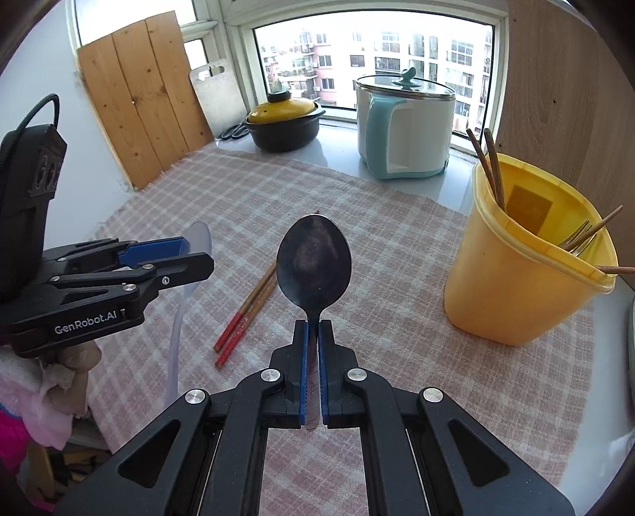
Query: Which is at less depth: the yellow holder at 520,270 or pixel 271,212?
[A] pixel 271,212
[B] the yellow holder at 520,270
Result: [B] the yellow holder at 520,270
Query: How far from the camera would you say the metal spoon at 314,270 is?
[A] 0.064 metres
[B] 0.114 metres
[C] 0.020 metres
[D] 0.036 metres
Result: [B] 0.114 metres
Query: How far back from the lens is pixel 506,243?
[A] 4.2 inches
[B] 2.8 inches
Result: [A] 4.2 inches
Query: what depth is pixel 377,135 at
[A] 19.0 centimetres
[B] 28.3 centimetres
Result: [B] 28.3 centimetres
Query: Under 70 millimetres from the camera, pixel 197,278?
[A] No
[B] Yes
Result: [A] No
